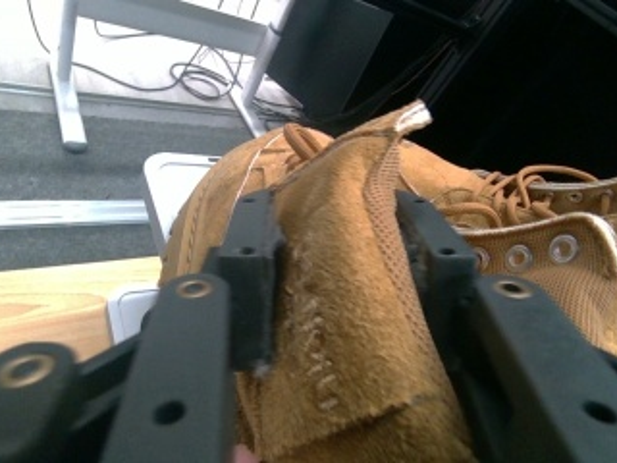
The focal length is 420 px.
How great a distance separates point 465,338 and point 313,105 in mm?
1901

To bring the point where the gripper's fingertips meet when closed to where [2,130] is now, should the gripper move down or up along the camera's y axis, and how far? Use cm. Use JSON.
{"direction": "up", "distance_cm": 29.7}

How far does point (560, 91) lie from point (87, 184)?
4.685ft

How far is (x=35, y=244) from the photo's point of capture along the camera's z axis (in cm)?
104.4

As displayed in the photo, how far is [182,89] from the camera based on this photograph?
1.81m

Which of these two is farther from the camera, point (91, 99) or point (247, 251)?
point (91, 99)

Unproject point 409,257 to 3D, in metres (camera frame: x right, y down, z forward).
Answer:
(0.022, 0.006, 0.092)

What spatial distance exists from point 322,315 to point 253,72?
6.202 feet

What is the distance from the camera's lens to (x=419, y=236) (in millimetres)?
92

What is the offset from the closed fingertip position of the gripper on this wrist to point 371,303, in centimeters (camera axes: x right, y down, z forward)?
(0.8, 1.8, -3.2)

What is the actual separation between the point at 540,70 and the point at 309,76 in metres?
0.93

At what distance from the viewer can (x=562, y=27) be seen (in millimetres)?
1187

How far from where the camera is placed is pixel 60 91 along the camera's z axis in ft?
4.59

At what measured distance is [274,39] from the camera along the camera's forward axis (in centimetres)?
170.6

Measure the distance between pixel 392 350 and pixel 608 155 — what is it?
1.40 meters

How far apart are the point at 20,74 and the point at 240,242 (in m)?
1.72

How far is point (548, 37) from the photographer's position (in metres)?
1.22

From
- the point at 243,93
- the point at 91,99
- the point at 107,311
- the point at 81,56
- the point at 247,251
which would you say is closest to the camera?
the point at 247,251

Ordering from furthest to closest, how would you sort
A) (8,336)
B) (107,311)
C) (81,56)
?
1. (81,56)
2. (107,311)
3. (8,336)

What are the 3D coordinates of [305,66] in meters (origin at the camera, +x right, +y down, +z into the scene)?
(-0.013, -0.728, 1.845)

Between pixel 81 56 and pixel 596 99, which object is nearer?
pixel 596 99

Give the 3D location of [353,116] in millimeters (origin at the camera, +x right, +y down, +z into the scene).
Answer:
(194, -492, 1796)

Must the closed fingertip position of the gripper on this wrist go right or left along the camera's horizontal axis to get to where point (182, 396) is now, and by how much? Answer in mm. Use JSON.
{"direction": "left", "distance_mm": 19}

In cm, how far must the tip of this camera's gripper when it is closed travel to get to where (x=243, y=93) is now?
189.4

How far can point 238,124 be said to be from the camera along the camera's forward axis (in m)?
1.84

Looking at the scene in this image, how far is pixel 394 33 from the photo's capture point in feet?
4.95
